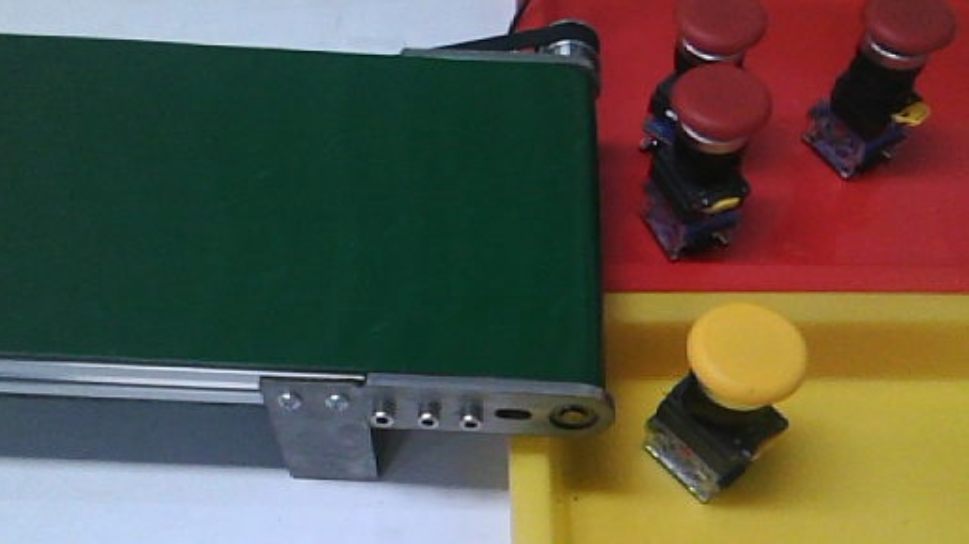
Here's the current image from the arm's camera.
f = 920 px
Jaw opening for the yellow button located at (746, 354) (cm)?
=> Close to 3.6cm.
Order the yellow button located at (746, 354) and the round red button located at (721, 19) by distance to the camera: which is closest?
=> It's the yellow button.
